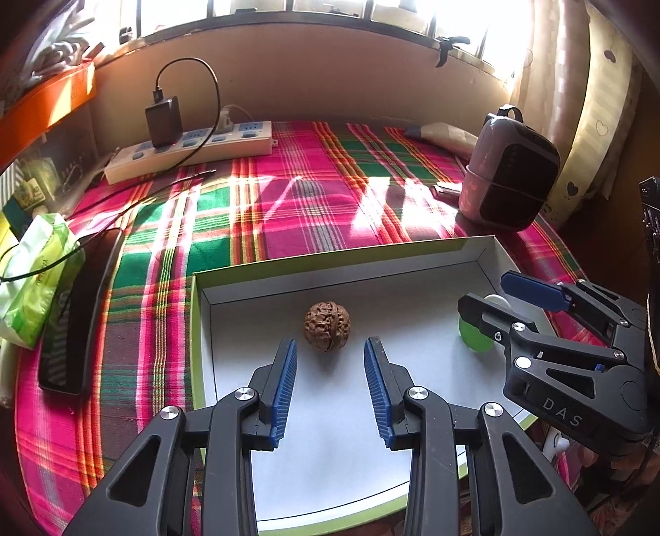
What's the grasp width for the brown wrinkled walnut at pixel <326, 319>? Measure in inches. The brown wrinkled walnut at pixel <326, 319> is approximately 1 inch in width.
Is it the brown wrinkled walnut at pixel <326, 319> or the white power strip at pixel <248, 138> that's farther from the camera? Out of the brown wrinkled walnut at pixel <326, 319> and the white power strip at pixel <248, 138>, the one further from the camera is the white power strip.
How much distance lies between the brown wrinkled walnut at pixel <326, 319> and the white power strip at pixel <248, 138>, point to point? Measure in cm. The distance from the brown wrinkled walnut at pixel <326, 319> to the white power strip at pixel <248, 138> is 26 centimeters.
